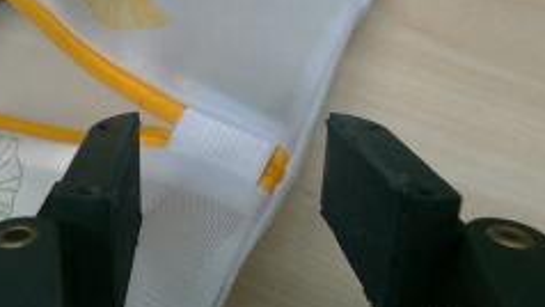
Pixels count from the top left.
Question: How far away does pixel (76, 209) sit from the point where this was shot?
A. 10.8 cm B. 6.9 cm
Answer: B

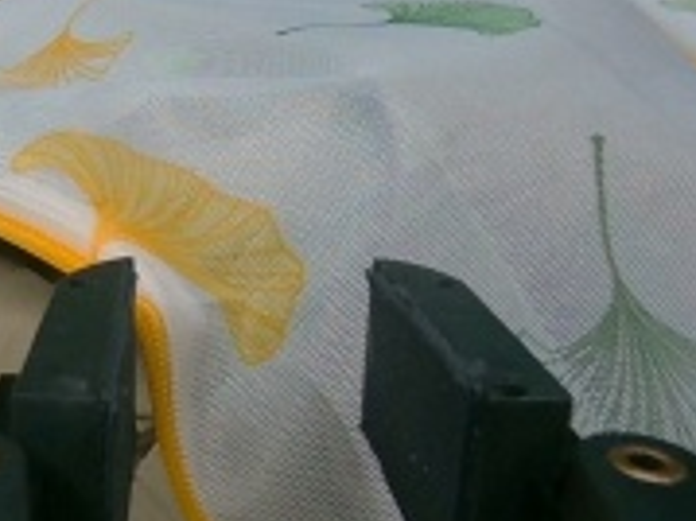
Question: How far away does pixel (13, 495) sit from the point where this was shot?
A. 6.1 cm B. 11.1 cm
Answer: A

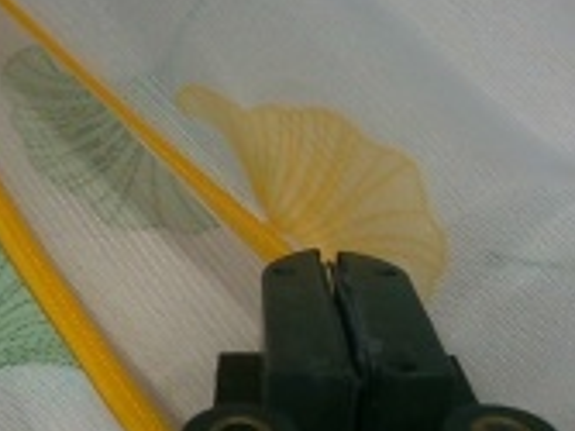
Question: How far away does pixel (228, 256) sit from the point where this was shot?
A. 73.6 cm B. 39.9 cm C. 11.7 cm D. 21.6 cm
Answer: C

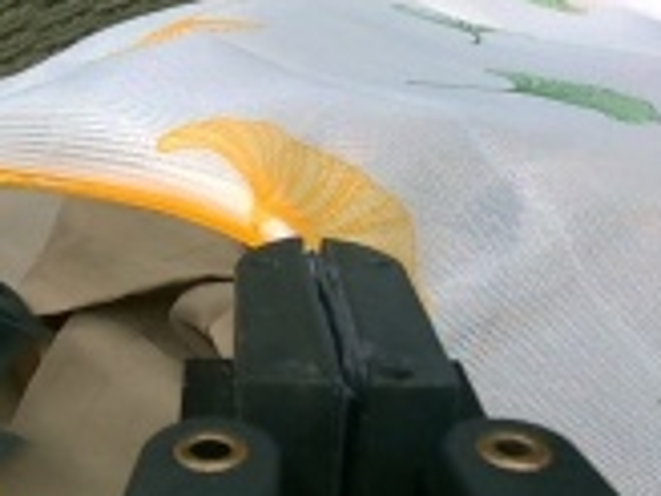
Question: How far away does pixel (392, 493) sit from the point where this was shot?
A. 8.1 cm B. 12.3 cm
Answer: A

